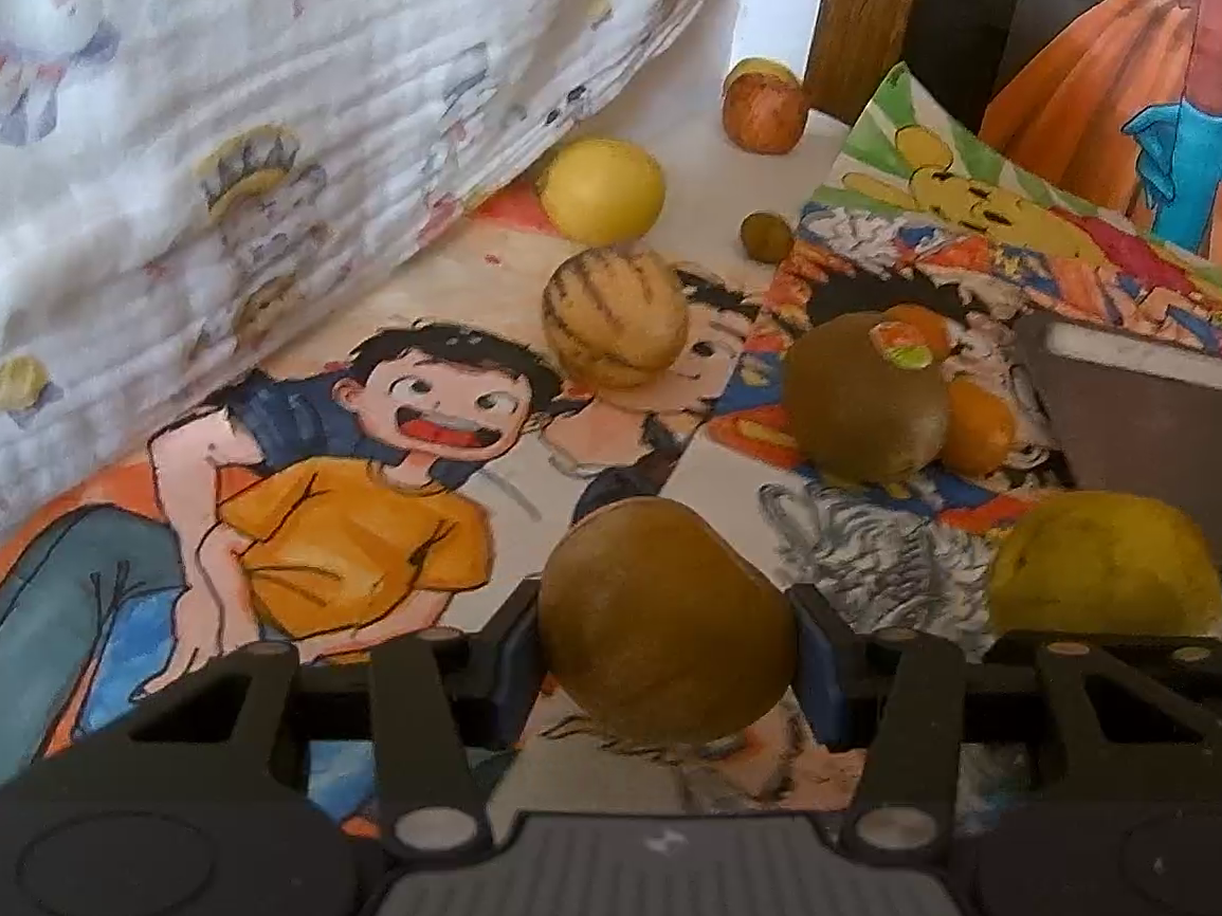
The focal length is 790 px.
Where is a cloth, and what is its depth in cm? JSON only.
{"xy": [340, 547], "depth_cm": 19.9}
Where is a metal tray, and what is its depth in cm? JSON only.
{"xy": [1216, 437], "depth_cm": 33.2}
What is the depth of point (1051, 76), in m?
0.732
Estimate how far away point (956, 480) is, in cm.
27.5
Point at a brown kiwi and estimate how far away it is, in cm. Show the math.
Location: (862, 380)
Edge pixels: (865, 312), (865, 482)
Apparent size = 482 - 312 = 170 px
True size ≈ 5.7 cm
Depth = focal length * true size / apparent size = 790 * 5.7 / 170 = 26.5 cm
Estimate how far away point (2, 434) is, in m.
0.126
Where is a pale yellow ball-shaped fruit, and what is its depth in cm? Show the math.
Location: (604, 189)
Edge pixels: (544, 172), (660, 211)
Apparent size = sqrt((660 - 544)^2 + (211 - 172)^2) = 122 px
True size ≈ 5.8 cm
Depth = focal length * true size / apparent size = 790 * 5.8 / 122 = 37.6 cm
